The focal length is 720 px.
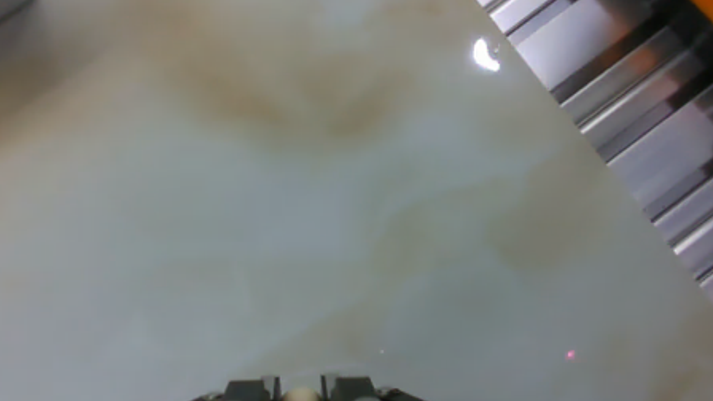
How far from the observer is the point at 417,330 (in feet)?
1.239

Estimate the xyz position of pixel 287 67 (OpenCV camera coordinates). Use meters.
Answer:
(-0.037, -0.071, 0.383)

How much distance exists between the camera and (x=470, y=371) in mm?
377

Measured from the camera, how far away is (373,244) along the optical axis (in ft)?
1.245

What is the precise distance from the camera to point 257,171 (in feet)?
1.243

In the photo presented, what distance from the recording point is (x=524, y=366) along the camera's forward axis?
37.9 cm

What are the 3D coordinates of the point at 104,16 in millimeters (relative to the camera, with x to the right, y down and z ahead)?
(-136, -99, 380)

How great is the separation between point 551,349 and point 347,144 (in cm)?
15.0

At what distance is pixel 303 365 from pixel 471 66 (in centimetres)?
18.1

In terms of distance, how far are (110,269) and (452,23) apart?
22.4 centimetres

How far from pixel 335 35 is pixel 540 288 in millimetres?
172

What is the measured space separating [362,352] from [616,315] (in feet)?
0.436

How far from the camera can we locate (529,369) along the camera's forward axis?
37.9cm

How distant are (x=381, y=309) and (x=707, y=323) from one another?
168mm

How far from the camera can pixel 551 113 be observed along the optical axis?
1.274ft

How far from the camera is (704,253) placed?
1.284 feet

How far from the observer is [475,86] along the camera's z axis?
15.24 inches

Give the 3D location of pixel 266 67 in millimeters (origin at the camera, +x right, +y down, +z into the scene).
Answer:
(-48, -71, 382)
